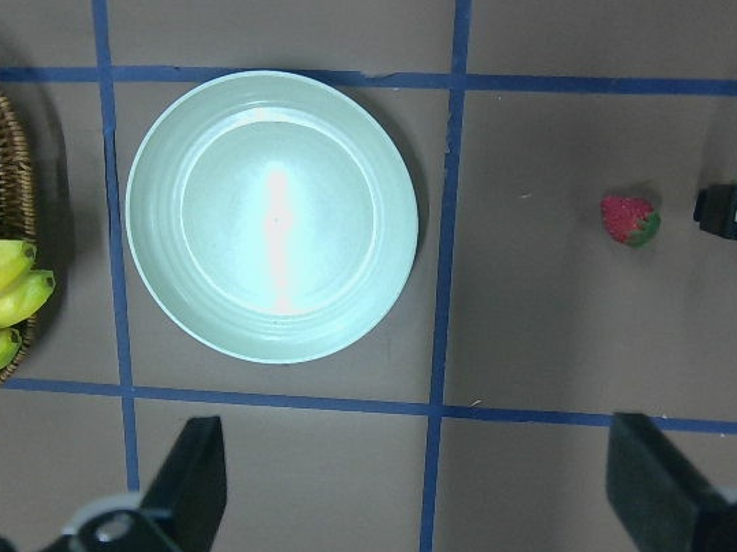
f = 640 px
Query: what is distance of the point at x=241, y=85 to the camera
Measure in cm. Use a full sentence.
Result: From the viewpoint of this photo, the point at x=241, y=85 is 40.7 cm away.
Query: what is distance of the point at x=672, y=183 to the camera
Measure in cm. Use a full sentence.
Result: The point at x=672, y=183 is at a depth of 42.2 cm.
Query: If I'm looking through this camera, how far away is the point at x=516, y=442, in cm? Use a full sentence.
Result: The picture puts the point at x=516, y=442 at a depth of 48.1 cm.
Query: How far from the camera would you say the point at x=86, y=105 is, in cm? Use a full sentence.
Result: The camera is separated from the point at x=86, y=105 by 44.0 cm.
